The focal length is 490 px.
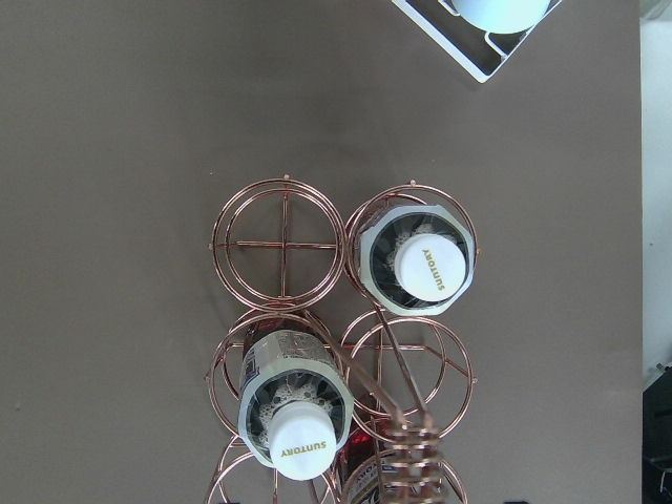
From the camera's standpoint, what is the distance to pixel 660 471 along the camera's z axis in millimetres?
469

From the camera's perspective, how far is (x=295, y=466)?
229mm

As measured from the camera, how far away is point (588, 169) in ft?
1.47

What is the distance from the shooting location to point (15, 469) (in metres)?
0.41

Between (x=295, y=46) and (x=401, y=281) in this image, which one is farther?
(x=295, y=46)

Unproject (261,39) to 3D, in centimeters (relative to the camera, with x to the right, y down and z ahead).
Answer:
(-6.5, -18.7, 42.4)

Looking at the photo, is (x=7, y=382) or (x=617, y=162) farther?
(x=617, y=162)

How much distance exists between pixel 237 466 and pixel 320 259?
19.6 cm

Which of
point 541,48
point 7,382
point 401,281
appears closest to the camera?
point 401,281

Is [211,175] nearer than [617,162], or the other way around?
[211,175]

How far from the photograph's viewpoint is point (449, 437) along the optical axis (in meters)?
0.44

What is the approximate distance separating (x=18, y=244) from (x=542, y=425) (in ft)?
1.60

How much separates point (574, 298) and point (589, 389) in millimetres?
86

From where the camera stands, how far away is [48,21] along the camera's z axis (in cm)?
40.8

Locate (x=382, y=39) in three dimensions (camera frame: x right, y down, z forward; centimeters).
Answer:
(4.1, -19.1, 43.3)

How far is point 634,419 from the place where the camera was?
0.46 m

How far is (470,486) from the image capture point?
0.45m

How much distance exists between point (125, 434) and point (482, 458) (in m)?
0.32

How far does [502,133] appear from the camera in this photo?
443 millimetres

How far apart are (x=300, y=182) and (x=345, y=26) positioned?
14.3 centimetres

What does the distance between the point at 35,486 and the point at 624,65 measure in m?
0.64

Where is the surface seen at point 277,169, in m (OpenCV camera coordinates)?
(-0.051, -0.075, 0.427)

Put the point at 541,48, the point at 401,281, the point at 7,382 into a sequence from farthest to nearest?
1. the point at 541,48
2. the point at 7,382
3. the point at 401,281
